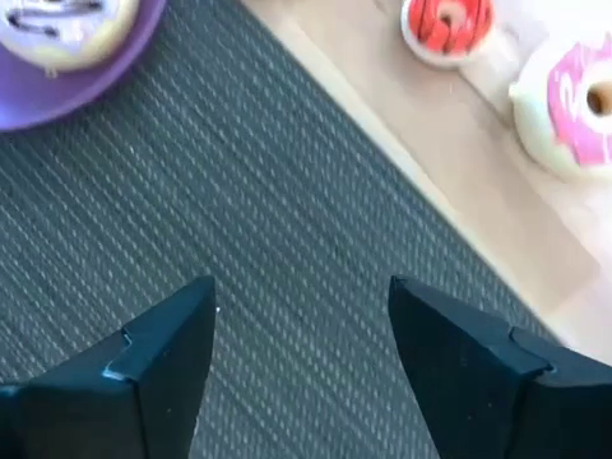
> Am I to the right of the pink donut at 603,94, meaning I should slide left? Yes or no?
No
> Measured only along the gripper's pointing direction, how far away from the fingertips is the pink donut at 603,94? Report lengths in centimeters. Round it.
14
